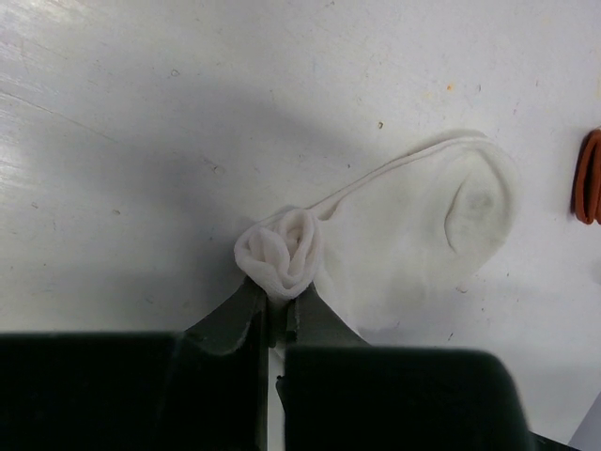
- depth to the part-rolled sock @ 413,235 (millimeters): 194
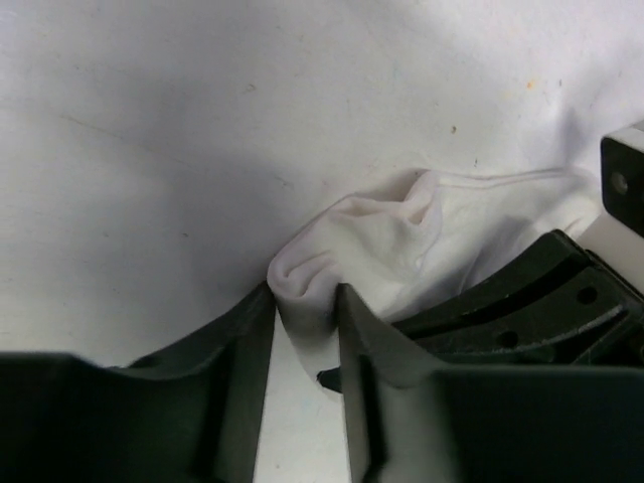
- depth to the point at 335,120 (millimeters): 129
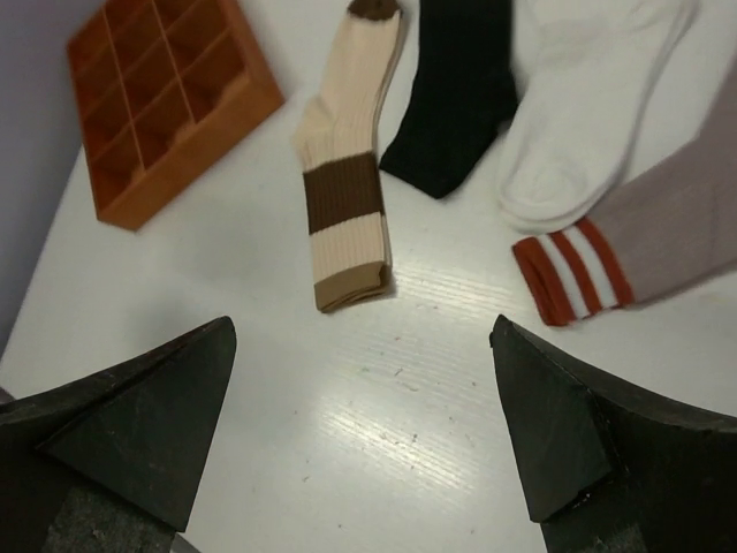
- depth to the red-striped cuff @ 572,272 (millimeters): 314
